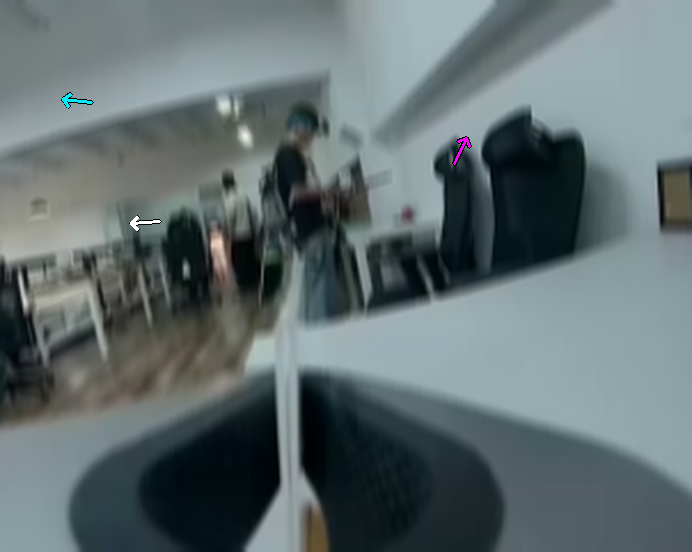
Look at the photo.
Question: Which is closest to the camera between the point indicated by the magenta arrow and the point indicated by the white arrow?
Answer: The point indicated by the magenta arrow.

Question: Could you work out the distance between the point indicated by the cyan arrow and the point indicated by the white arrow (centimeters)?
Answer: 191cm.

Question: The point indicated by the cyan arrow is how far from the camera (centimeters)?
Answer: 219cm.

